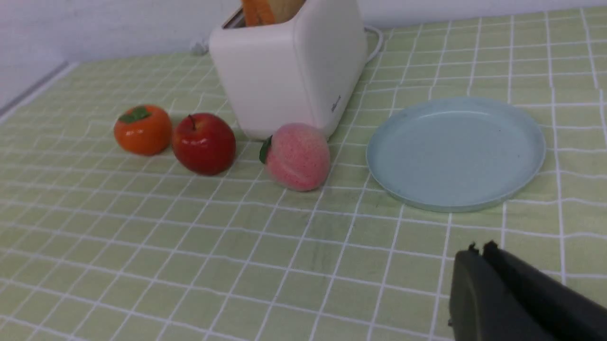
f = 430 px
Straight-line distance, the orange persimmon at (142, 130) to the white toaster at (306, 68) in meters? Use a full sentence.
Measured point to point, the orange persimmon at (142, 130) and the white toaster at (306, 68) are 0.278 m apart.
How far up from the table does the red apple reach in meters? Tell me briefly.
As it sits, the red apple is 0.073 m tall.
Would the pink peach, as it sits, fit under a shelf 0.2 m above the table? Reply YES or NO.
YES
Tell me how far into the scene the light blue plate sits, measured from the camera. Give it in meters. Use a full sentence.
The distance from the camera to the light blue plate is 0.486 m.
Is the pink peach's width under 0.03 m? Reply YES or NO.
NO
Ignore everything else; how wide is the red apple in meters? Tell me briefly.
The red apple measures 0.077 m across.
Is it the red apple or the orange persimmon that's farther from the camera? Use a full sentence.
As for the red apple and the orange persimmon, the farther away is the orange persimmon.
